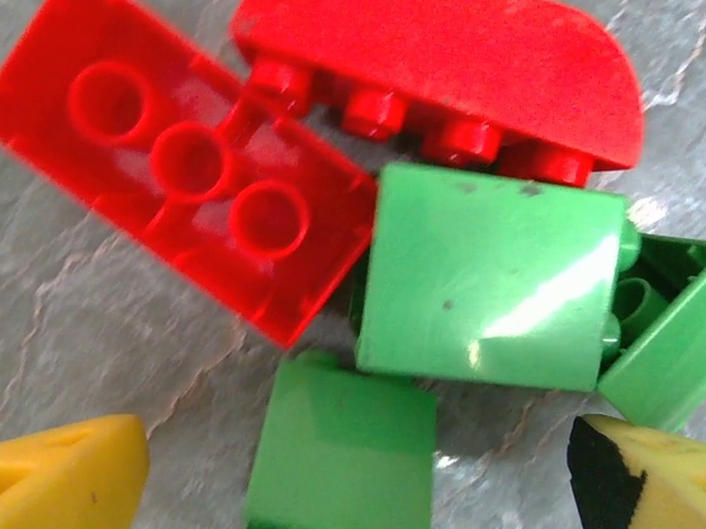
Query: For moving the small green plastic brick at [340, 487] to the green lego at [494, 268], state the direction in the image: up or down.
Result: up
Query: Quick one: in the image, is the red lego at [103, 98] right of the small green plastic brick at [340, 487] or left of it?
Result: left
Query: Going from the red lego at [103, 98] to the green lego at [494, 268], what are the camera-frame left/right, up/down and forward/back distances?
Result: right by 0.063 m / down by 0.028 m / back by 0.008 m
